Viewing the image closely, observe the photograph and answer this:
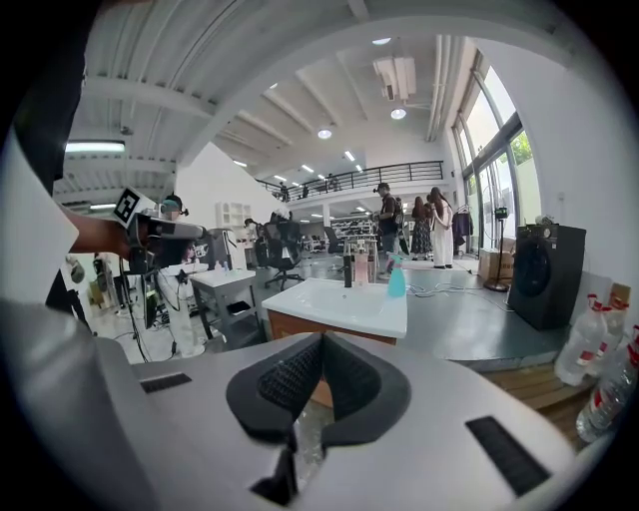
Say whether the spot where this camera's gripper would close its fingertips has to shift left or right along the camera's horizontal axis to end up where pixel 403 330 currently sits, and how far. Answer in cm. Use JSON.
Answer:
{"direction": "right", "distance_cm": 26.1}

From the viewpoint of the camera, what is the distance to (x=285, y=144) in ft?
24.097

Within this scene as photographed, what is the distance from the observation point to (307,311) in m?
0.589

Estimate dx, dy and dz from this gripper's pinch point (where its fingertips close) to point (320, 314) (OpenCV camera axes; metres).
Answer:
(0.005, 0.167, 0.451)

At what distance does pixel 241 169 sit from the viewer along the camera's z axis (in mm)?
4156

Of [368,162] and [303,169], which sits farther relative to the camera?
[303,169]

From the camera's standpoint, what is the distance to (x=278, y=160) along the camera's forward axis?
26.496 ft

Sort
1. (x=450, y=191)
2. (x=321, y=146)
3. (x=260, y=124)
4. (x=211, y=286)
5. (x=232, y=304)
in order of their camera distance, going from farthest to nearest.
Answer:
1. (x=321, y=146)
2. (x=260, y=124)
3. (x=450, y=191)
4. (x=232, y=304)
5. (x=211, y=286)

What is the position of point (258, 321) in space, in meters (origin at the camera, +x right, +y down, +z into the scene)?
(-0.647, 0.661, 1.418)

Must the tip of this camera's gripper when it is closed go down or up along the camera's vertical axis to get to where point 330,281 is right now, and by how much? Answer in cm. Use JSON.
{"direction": "down", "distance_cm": 10.7}

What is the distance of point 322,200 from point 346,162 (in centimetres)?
234.8

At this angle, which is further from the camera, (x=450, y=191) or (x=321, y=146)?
(x=321, y=146)

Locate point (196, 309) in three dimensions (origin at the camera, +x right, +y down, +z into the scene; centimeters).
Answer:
(-209.3, 88.1, 203.9)

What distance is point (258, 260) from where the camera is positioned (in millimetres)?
4091

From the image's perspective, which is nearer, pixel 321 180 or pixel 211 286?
pixel 211 286

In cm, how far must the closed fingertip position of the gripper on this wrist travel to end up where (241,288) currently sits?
139.4

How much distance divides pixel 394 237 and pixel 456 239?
3.514 meters

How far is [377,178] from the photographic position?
6017 mm

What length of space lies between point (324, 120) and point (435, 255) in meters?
7.535

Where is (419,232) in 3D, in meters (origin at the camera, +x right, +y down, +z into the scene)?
(2.562, -0.658, 3.525)

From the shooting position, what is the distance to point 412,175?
5.365 m

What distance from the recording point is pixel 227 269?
59.22 inches

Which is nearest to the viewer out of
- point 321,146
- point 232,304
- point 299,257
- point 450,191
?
point 232,304

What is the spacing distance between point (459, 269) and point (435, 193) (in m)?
1.684

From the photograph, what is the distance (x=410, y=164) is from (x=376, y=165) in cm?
147.3

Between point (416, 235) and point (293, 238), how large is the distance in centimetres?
323.1

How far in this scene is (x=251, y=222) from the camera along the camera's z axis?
4207 millimetres
